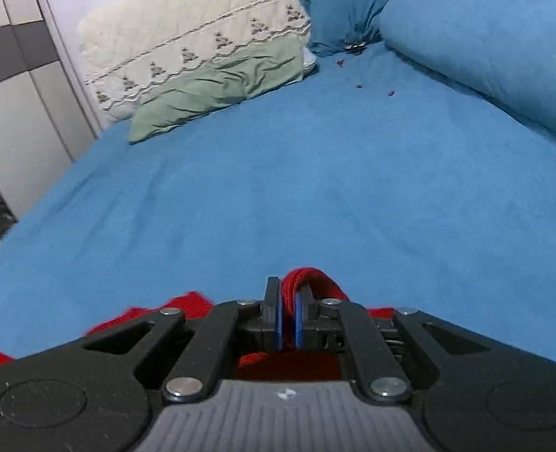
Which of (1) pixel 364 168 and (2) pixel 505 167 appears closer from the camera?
(2) pixel 505 167

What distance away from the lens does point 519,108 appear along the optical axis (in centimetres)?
37.4

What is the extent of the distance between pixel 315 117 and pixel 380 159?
0.276 meters

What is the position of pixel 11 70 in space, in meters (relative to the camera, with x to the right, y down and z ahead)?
(-1.162, -0.651, 1.060)

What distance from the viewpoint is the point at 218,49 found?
1.302 meters

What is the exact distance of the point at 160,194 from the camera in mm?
663

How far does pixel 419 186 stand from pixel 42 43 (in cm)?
183.8

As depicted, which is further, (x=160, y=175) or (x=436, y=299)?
(x=160, y=175)

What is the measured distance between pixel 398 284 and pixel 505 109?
36.2cm

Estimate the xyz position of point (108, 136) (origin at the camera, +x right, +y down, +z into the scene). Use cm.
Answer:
(-72.2, -37.4, 132.1)

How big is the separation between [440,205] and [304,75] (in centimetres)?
78.8

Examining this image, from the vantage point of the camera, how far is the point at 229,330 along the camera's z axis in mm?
84

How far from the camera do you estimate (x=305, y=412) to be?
54 mm

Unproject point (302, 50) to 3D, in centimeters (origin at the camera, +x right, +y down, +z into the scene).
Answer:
(7.4, -55.4, 99.9)

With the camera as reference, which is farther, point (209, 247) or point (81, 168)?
point (81, 168)

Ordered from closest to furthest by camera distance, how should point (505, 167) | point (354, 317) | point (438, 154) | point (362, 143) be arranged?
point (354, 317) → point (505, 167) → point (438, 154) → point (362, 143)

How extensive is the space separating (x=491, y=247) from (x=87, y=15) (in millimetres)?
1882

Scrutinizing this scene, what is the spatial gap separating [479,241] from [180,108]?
99.6 centimetres

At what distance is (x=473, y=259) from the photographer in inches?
10.83

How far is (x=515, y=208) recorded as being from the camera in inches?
11.51

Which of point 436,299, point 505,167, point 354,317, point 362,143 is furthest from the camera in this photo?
point 362,143

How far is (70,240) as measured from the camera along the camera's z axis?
634 mm

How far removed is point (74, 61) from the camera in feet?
4.744
